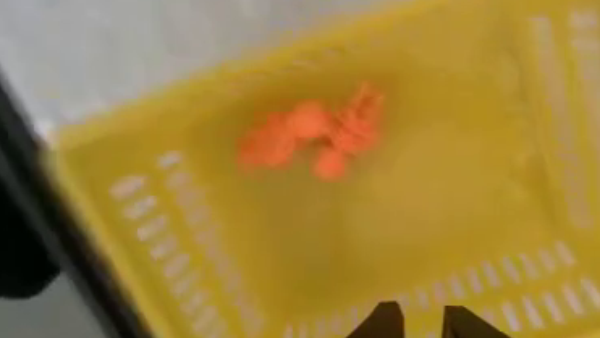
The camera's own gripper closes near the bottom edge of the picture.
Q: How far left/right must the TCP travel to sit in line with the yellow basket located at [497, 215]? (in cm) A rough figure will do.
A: 3 to the right
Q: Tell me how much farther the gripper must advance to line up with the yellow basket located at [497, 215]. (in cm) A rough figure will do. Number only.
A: 8
